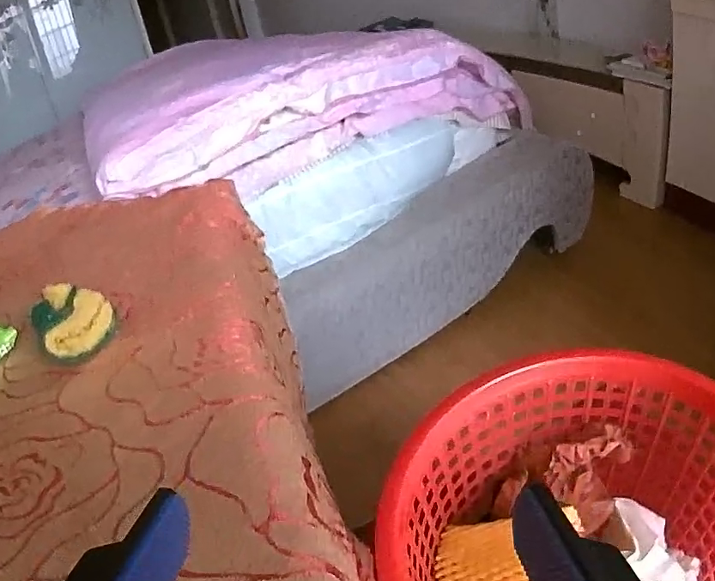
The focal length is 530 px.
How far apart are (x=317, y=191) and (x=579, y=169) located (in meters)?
0.663

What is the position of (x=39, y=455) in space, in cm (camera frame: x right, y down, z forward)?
(-15.4, 7.5, 21.3)

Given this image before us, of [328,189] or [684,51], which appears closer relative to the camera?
[328,189]

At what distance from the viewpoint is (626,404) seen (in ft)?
0.880

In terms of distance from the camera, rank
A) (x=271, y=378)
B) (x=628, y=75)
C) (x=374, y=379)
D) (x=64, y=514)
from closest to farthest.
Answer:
(x=64, y=514) → (x=271, y=378) → (x=374, y=379) → (x=628, y=75)

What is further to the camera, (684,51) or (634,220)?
(634,220)

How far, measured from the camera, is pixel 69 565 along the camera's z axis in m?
0.161

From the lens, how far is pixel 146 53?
331.9cm

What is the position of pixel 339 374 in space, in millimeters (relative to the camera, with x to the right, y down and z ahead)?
(-34, 160, 1000)

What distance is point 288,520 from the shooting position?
16.9 centimetres

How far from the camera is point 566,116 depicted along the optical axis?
62.24 inches

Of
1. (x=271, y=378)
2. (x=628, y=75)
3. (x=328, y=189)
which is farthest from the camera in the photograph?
(x=628, y=75)

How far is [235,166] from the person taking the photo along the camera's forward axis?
0.869 metres

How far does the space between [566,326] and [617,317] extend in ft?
0.421

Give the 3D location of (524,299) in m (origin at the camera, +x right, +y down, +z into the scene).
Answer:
(0.382, 0.014, 1.178)

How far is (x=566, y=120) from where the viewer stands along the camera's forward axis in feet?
5.203

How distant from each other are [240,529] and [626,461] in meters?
0.214

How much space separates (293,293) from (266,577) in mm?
780

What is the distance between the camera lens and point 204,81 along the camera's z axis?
3.369 ft

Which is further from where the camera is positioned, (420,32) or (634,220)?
(634,220)

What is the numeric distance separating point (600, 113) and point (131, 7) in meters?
3.214

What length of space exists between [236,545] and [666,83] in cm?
154.1

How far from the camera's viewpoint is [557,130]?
164.3 cm
